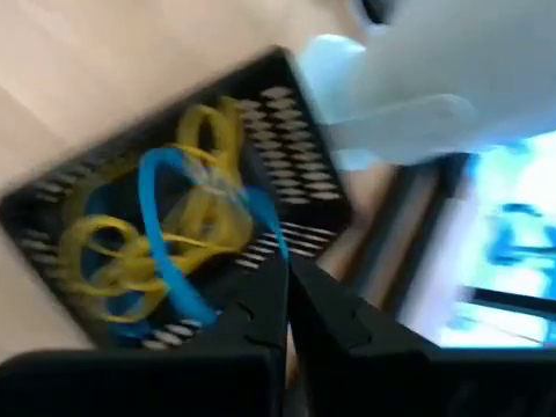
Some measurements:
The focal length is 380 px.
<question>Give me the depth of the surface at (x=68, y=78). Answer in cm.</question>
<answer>That's 18 centimeters.</answer>
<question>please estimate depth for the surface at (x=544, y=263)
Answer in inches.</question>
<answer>102 inches, roughly.</answer>
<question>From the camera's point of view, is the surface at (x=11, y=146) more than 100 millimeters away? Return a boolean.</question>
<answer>True</answer>
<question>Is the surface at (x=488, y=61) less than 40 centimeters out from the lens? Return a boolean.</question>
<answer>True</answer>
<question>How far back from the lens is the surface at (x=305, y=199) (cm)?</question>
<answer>About 25 centimeters.</answer>
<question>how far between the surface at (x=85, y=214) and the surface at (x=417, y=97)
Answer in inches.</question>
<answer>About 7 inches apart.</answer>
